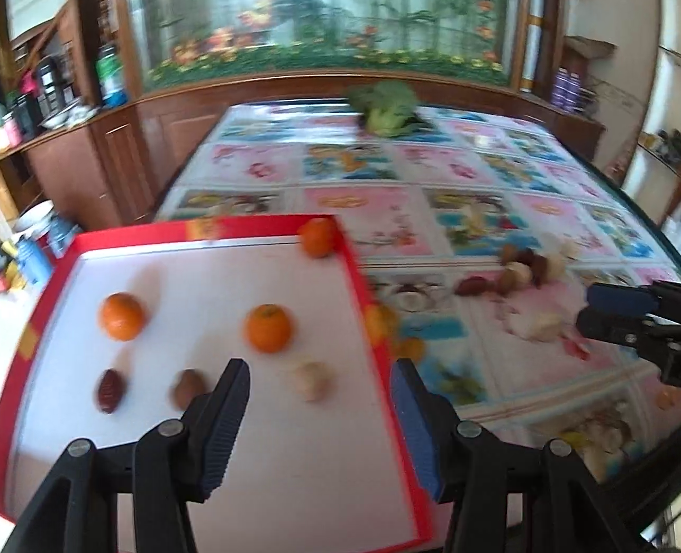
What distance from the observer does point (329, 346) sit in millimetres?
216

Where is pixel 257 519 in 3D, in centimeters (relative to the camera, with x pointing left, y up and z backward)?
(4.0, -12.4, -12.8)

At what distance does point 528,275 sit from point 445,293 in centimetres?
8.7

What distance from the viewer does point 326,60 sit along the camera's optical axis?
117.0 centimetres

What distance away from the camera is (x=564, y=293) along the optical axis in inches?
10.64

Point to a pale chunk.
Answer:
[312,381]

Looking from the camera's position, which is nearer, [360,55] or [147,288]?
[147,288]

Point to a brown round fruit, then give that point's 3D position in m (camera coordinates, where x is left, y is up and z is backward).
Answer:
(187, 388), at (0.084, -0.062, -0.157)

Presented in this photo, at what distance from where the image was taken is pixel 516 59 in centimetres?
117.0

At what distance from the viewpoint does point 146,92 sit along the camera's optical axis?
107.6 centimetres

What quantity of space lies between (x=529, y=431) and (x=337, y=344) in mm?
149

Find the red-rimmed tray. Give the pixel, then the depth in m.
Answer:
(57,275), 0.204 m

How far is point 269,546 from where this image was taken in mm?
118

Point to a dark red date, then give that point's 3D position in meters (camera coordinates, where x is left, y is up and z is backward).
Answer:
[111,390], at (0.139, -0.069, -0.153)

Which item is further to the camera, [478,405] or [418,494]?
[478,405]

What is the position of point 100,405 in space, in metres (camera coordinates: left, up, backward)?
(0.143, -0.077, -0.144)

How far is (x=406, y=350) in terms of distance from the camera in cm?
22.3

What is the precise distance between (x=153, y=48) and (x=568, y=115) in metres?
1.958

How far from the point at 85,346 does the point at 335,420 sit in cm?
19.0

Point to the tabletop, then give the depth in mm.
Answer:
(480, 191), 401 mm

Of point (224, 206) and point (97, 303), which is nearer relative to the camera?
point (97, 303)

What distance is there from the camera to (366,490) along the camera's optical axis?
14.6 centimetres
